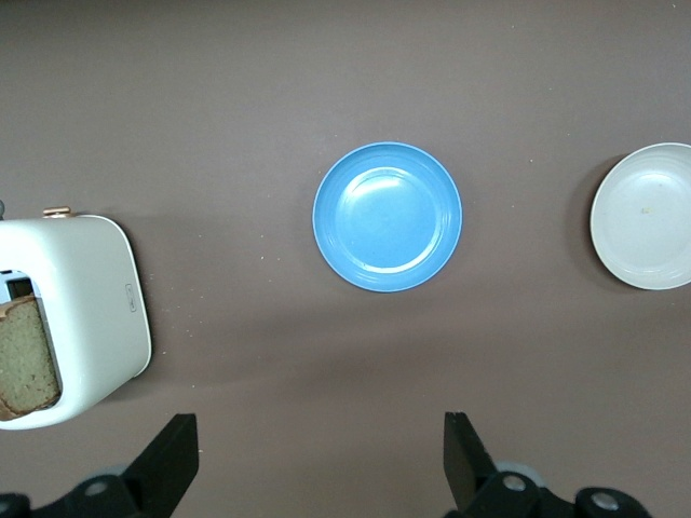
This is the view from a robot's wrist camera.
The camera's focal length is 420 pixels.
(1) how much to move the arm left or right and up or down so it lines up with the toaster seen at column 70, row 258
Solution: 11.4 in left, then 1.7 in up
(2) how much to move the arm left or right and up or down so it lines up with the blue plate seen at column 387, row 216
Solution: 2.4 in right, then 3.6 in up
(3) Estimate depth: the blue plate seen at column 387, row 216.
Solution: roughly 22.4 in
